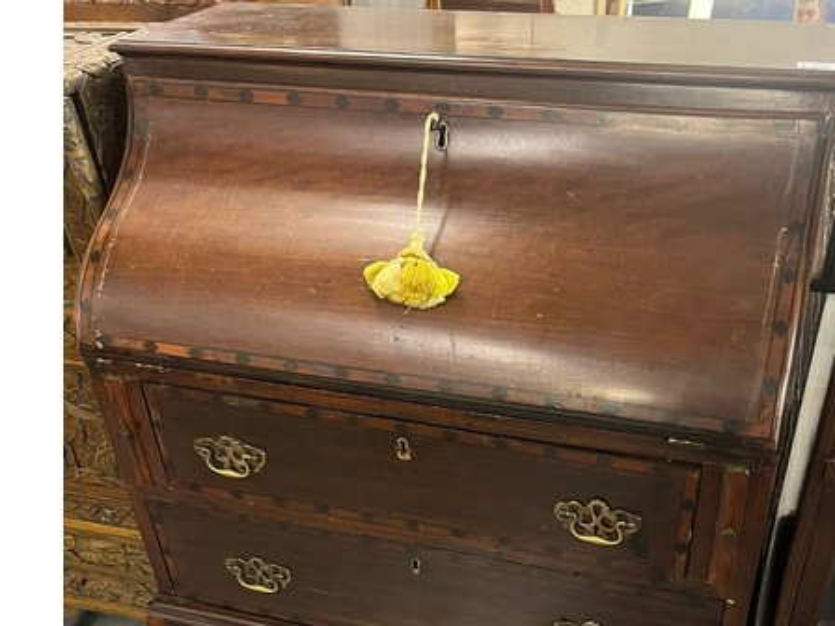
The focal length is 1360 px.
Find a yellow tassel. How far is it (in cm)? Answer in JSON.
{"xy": [414, 261], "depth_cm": 151.6}
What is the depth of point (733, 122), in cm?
149.6
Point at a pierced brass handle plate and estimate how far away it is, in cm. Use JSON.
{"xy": [597, 522], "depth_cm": 155.5}
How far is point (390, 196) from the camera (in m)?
1.584
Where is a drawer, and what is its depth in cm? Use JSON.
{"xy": [446, 602], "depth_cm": 170.9}
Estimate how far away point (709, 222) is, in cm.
149.6
